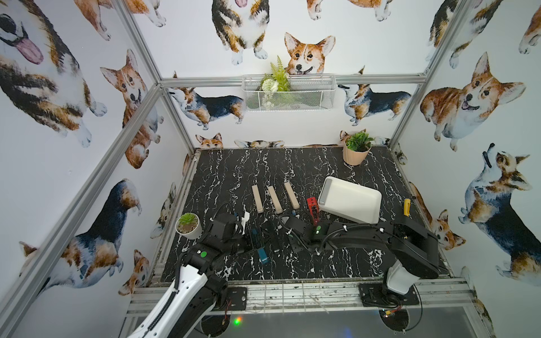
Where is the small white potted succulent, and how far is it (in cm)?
(188, 225), 84.8 cm
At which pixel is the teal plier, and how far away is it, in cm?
(263, 258), 82.3 cm
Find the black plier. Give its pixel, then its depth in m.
(275, 242), 0.885 m
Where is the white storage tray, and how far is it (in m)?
(358, 203), 1.023 m
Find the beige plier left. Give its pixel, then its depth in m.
(259, 201), 0.983 m
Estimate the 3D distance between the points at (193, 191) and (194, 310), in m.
0.591
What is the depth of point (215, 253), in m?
0.552
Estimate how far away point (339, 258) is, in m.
0.847
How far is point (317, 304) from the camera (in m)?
0.745
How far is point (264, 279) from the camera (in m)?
0.799
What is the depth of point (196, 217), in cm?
87.5
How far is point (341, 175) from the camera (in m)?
1.114
